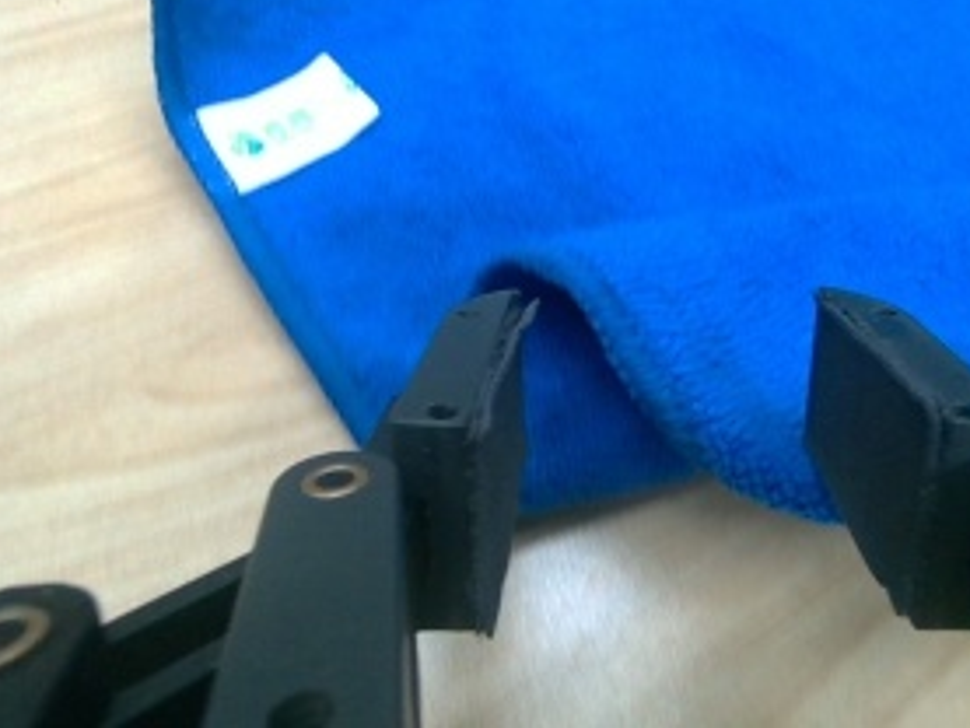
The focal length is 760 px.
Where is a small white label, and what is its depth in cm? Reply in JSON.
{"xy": [281, 124], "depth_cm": 16.6}
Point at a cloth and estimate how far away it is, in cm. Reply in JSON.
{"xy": [670, 397], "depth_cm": 10.7}
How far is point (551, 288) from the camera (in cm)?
13.2
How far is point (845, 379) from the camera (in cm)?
9.1
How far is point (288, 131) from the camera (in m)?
0.165
